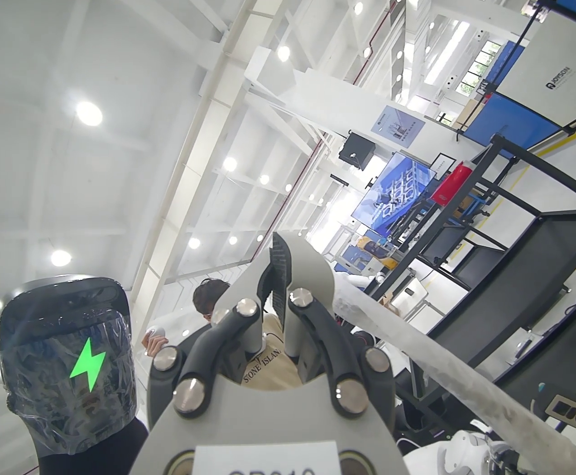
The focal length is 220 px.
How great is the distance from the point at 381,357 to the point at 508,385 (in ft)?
4.383

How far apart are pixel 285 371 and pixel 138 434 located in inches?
25.52

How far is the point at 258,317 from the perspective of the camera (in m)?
0.081

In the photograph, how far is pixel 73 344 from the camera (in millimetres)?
240

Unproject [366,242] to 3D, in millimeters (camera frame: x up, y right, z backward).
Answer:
(-30, 324, -926)

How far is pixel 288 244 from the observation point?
11.0cm

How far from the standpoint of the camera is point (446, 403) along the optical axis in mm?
1032

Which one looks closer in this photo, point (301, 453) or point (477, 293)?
point (301, 453)

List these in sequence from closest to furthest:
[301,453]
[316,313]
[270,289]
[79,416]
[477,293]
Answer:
1. [301,453]
2. [316,313]
3. [270,289]
4. [79,416]
5. [477,293]

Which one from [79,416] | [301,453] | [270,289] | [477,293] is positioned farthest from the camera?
[477,293]

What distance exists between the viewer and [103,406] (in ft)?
0.804

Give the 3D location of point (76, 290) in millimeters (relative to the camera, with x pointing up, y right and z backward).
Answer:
(-69, -271, -260)

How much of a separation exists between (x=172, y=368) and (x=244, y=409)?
0.088 feet

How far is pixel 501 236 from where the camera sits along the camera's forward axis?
2.205m

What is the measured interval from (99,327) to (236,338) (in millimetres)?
312

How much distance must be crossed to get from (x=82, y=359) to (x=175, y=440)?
31.0 cm

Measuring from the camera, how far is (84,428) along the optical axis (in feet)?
0.735

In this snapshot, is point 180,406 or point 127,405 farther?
point 127,405

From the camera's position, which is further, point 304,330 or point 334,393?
point 304,330

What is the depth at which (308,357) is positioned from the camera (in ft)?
0.266

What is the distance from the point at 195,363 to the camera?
6.3cm

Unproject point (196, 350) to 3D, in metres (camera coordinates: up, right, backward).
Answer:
(-0.036, -0.029, -0.067)

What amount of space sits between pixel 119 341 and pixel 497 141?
0.916 m
